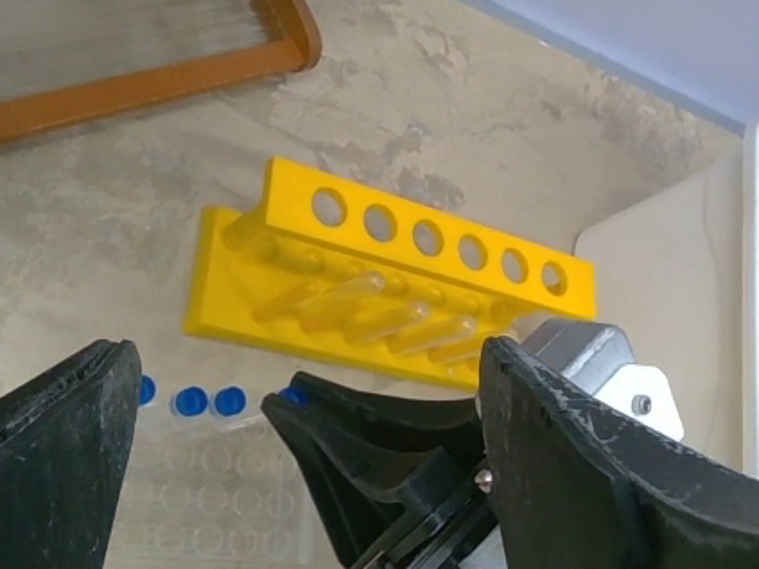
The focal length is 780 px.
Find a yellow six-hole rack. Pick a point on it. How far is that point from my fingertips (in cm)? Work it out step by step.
Where the fingertips would meet: pixel (307, 350), depth ≈ 14.8 cm
Yellow six-hole rack: pixel (383, 271), depth ≈ 43.2 cm
Forward = object depth − fingertip depth = 43.2 − 14.8 = 28.4 cm
Right of the fingertips ≈ 2.8 cm
Down from the fingertips ≈ 0.2 cm
Distance = √(forward² + right² + down²) = √(28.4² + 2.8² + 0.2²) = 28.5 cm
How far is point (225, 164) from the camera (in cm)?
48.6
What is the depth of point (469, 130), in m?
0.612
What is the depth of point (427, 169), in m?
0.575
